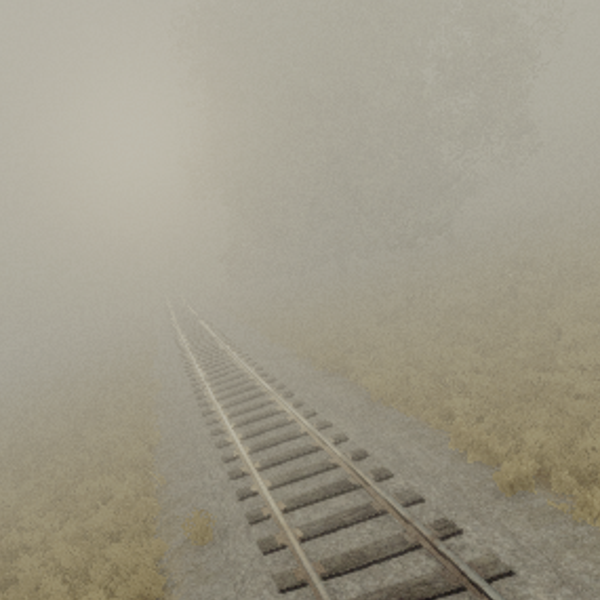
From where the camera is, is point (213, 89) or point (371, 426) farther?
point (213, 89)

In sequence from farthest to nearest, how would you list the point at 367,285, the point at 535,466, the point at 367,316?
the point at 367,285, the point at 367,316, the point at 535,466

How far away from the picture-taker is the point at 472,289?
26.1 m

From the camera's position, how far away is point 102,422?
969 inches

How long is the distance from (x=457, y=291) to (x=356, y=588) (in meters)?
21.2

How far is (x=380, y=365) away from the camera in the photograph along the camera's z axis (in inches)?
816

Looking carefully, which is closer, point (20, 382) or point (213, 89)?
point (213, 89)

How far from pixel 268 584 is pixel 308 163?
109 feet

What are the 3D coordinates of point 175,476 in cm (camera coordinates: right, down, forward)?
(-281, 405, 1488)

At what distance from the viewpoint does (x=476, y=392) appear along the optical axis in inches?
574

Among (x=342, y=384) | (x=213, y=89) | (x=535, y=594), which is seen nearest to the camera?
(x=535, y=594)

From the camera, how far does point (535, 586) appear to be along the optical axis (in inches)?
292

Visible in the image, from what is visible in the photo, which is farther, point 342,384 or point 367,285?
point 367,285

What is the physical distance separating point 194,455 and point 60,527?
3721 millimetres

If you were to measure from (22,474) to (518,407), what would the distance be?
14.2 metres

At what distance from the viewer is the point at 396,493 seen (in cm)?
1047

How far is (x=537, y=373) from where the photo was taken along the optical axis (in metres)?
15.1
